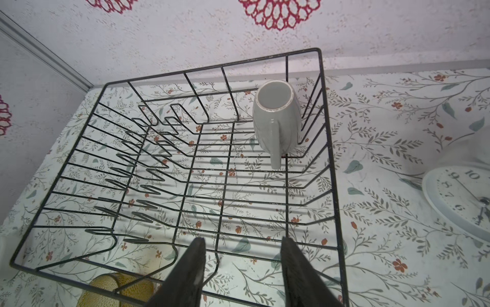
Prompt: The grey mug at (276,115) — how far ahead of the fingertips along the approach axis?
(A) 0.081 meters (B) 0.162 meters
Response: B

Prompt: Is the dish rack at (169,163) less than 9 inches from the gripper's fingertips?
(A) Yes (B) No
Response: B

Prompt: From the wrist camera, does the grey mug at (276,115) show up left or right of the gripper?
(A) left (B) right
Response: B

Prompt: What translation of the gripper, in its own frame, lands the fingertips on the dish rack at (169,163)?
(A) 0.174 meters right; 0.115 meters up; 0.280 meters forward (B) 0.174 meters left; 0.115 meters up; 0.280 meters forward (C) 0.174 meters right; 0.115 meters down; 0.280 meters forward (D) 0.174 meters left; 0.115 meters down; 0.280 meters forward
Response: D

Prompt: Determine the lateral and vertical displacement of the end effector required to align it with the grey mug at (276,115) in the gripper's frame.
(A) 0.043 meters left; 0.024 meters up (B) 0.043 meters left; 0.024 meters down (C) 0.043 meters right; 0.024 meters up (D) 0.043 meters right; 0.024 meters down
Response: C

